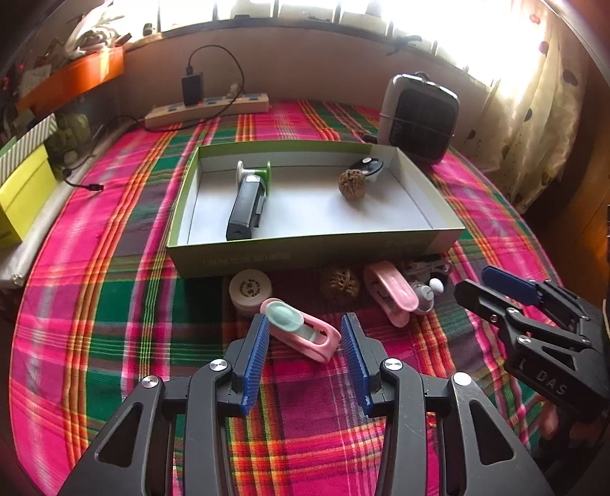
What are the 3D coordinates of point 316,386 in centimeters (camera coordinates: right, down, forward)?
(0.7, 7.6, 12.6)

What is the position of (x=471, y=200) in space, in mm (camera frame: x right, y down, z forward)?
(254, -90, 284)

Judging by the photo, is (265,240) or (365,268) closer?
(265,240)

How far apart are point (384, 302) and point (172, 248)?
5.74 inches

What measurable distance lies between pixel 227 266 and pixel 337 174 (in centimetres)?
17.3

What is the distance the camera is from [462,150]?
2.033 feet

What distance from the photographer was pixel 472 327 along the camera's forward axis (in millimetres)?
157

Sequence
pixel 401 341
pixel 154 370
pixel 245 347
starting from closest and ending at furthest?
pixel 245 347 < pixel 154 370 < pixel 401 341

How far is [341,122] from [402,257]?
334 millimetres

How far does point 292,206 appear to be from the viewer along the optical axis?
21.5 centimetres

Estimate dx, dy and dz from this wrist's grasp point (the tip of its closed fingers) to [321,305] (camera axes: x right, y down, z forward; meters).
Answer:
(0.012, -0.003, 0.030)

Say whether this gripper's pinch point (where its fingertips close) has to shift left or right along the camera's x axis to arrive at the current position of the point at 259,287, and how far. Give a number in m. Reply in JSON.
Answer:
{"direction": "left", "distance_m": 0.028}

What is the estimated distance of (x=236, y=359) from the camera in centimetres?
8.1

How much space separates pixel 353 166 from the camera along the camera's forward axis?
9.91 inches

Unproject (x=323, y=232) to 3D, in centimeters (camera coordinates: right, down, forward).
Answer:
(1.7, -2.3, 20.0)

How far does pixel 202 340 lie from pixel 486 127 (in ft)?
2.975

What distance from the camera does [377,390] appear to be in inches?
2.74

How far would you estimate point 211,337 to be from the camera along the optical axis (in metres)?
0.137

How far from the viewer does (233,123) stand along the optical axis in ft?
1.119

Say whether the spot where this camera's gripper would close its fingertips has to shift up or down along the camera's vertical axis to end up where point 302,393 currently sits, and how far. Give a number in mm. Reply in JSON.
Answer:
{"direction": "down", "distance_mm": 44}

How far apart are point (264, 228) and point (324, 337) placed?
4.21 inches

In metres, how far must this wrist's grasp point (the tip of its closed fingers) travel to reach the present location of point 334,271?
0.039

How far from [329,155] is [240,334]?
21.6 centimetres

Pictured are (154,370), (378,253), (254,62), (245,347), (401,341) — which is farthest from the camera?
(254,62)

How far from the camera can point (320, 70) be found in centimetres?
42.4

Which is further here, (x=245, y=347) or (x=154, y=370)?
(x=154, y=370)

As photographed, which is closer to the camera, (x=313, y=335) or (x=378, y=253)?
(x=313, y=335)
